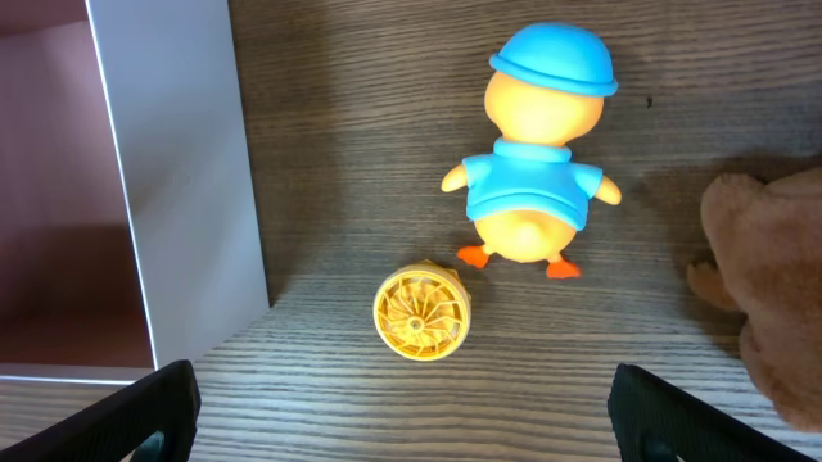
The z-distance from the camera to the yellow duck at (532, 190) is 176 millimeters.
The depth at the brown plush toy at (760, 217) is 156 millimeters.
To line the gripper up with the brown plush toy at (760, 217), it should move 134 millimeters right and 10 millimeters up.
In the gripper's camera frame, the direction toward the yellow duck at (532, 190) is up.
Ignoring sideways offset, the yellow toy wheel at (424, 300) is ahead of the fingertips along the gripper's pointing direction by 111 millimeters.
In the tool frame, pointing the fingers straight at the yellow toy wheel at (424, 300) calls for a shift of 8 millimeters right and 53 millimeters down.
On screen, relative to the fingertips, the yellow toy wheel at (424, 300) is higher.
